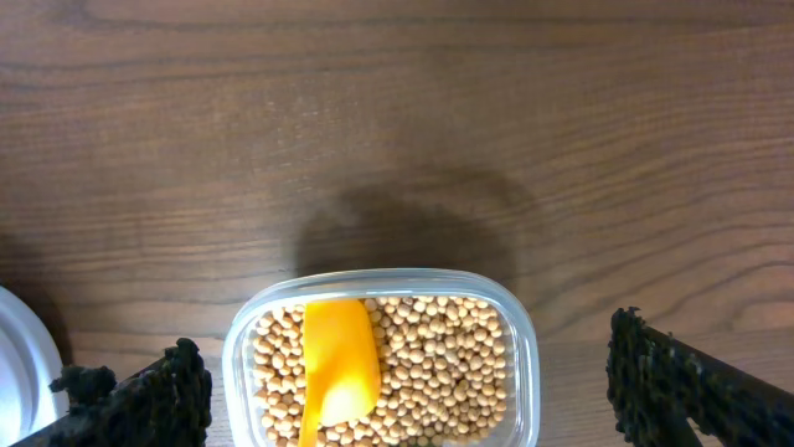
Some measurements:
Input: How far must I push the gripper forward so the fingertips line up with the bowl at 356,284? (in centimetres) No need to be exact.
Output: 10 centimeters
Input: For alignment with the bowl at 356,284, is a rightward move of the end effector required? Yes or no?
Output: no
Input: Would lining up on the bright yellow scoop at 340,354 mean heading right? Yes or no?
Output: no
Input: How far must the jaws travel forward to reach the level of the bright yellow scoop at 340,354? (in centimetres) No need to be exact.
Output: 8 centimeters
